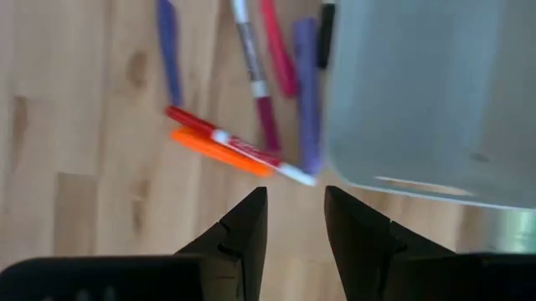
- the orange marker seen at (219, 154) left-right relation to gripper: Left.
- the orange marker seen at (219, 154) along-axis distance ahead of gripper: 11.1 centimeters.
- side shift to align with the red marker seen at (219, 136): 5.5 centimeters left.
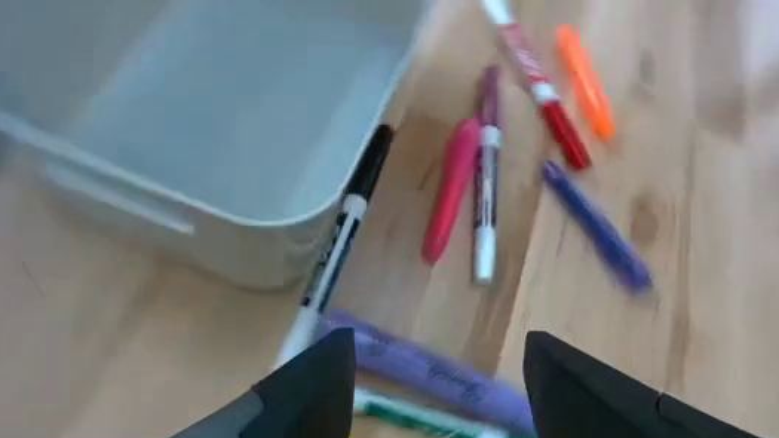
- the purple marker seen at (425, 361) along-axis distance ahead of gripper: 10.1 centimeters.
